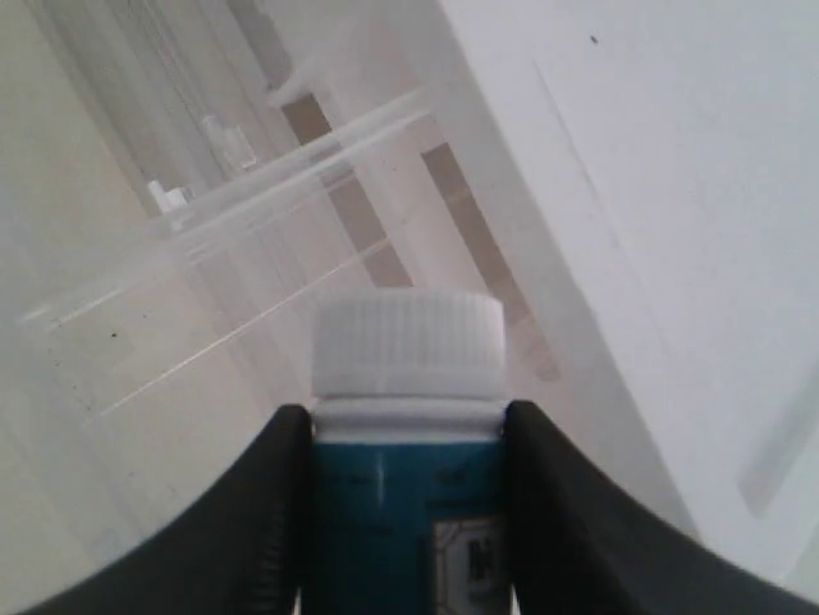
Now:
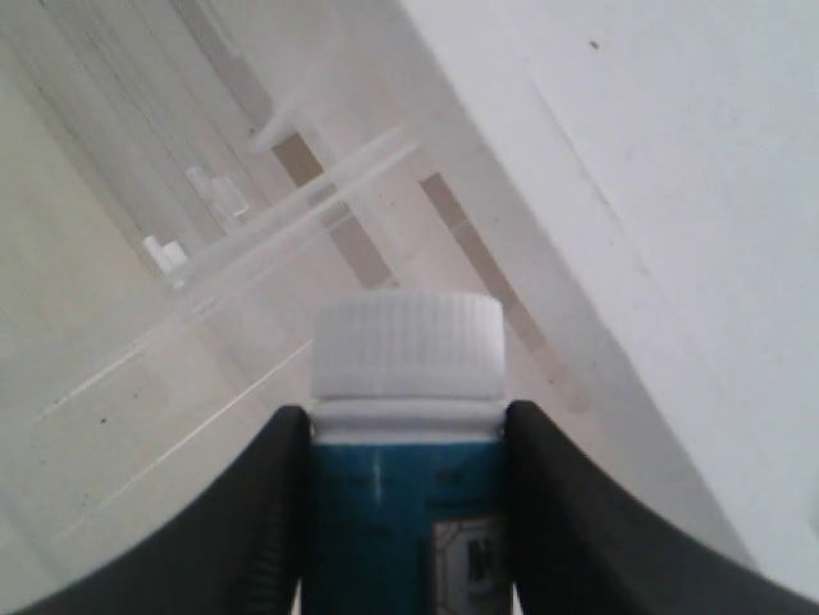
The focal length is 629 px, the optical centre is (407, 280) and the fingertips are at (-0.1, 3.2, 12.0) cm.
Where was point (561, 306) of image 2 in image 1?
[546, 280]
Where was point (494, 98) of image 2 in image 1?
[503, 78]
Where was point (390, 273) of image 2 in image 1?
[385, 235]
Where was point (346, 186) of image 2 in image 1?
[351, 146]
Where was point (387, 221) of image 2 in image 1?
[386, 184]
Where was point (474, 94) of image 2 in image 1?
[485, 72]
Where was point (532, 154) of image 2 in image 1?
[532, 133]
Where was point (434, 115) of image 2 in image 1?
[446, 88]
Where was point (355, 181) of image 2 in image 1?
[360, 142]
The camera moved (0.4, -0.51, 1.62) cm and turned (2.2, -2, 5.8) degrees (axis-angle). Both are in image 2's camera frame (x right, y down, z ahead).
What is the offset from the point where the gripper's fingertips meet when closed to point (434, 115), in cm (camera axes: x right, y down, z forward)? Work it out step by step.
Same point in image 1: (446, 88)
Lens distortion: small
Without the rotation = (446, 88) rotated by (-2.2, 2, -5.8) degrees = (449, 110)
Shift in x = 449 - 434 = 15 px
Pixels from centre = 449 - 407 = 42 px
Depth = (focal length * move right - pixels from centre * move ahead) / shift = (629 * 0.4 - 42 * 1.62) / 15 = (251.6 - 68.04) / 15 = 183.56 / 15 = 12.2 cm
Right of the camera = (x - centre x) * depth / focal length = (434 - 407) * 12.2 / 629 = 0.5 cm
Down from the camera = (y - centre y) * depth / focal length = (115 - 280) * 12.2 / 629 = -3.2 cm
From the fingertips = (right, down, depth) - fingertips = (0.5, -3.2, 12.2) - (-0.1, 3.2, 12.0) = (0.6, -6.4, 0.2) cm
Between the fingers? no
